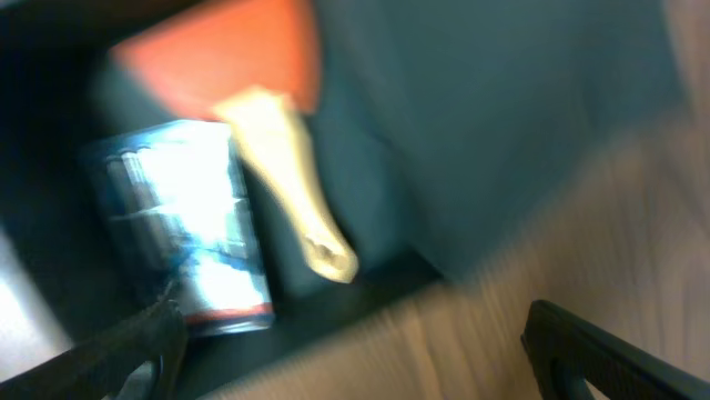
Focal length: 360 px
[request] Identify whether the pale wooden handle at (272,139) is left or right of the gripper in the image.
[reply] left
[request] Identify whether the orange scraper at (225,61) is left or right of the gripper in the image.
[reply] left
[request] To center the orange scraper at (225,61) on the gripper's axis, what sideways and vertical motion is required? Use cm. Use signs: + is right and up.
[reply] [-7.4, 5.7]
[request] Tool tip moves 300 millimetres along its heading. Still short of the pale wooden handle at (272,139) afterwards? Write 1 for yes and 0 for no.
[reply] 0
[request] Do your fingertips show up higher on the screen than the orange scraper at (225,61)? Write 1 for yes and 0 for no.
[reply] 0
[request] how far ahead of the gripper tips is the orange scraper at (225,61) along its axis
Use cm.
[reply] 15.0
